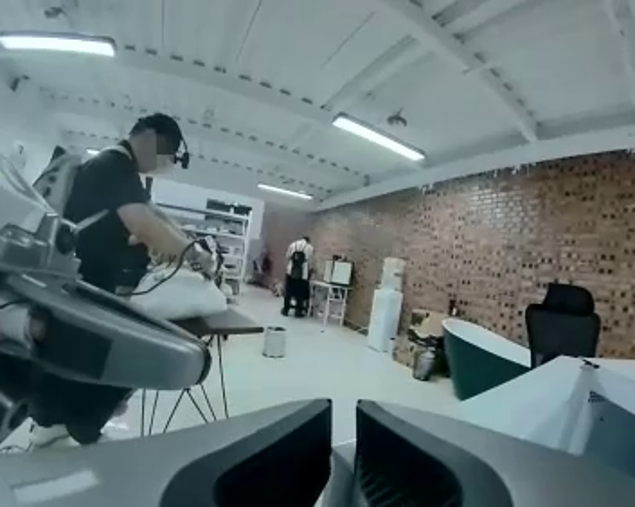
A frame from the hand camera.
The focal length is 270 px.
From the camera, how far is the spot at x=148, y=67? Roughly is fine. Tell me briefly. Around 2.3 m.
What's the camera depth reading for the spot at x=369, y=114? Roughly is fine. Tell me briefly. Close to 3.1 m.
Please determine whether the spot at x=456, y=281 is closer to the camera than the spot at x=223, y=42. Nope.
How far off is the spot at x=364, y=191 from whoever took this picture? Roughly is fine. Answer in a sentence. That's 5.0 m.
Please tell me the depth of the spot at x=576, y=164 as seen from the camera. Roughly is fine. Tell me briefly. Looks like 1.9 m.
